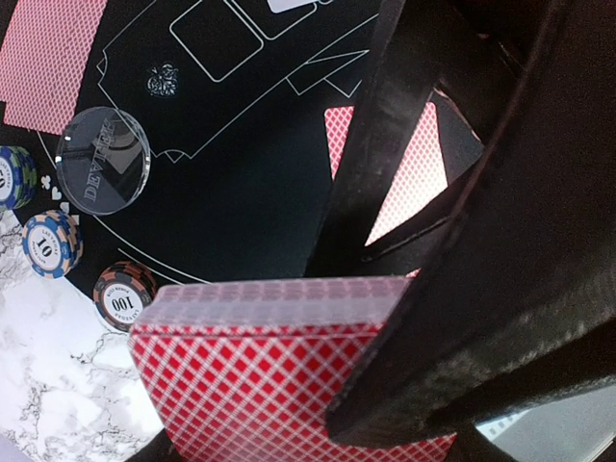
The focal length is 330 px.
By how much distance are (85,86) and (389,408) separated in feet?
0.671

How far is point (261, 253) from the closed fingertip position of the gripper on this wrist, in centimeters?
10.1

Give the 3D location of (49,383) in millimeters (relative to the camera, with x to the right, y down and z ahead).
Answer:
(-228, 126, 196)

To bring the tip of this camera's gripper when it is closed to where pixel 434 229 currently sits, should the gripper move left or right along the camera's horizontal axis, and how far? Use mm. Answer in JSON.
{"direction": "right", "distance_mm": 31}

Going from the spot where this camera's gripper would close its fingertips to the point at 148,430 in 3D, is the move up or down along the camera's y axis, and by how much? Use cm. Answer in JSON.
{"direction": "down", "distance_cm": 10.9}

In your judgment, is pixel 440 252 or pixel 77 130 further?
pixel 77 130

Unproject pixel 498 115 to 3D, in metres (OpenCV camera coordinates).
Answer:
(0.044, -0.029, 0.065)

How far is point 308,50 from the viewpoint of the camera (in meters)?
0.149

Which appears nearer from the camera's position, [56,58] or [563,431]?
[56,58]

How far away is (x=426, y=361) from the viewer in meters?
0.032

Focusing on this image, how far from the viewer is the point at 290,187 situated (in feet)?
0.556

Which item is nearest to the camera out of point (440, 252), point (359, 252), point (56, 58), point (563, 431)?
point (440, 252)

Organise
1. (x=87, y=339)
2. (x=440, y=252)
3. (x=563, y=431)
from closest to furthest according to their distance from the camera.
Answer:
(x=440, y=252), (x=87, y=339), (x=563, y=431)

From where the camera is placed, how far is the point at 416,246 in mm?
83

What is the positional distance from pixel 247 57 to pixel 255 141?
0.148ft

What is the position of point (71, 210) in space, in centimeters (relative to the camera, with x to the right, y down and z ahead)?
(-14.7, -1.6, 15.9)

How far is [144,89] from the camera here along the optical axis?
146 millimetres

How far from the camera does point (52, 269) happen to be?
150 mm

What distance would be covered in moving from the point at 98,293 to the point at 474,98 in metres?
0.197

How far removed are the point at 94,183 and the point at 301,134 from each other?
4.62 inches

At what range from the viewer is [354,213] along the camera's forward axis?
0.074 metres

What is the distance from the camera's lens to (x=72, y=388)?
199 mm

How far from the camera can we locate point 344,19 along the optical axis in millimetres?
146

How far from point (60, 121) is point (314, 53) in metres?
0.152

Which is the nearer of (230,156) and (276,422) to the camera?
(276,422)

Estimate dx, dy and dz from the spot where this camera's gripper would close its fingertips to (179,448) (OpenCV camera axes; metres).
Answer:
(-0.030, -0.007, -0.036)

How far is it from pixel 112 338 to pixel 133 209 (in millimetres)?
97
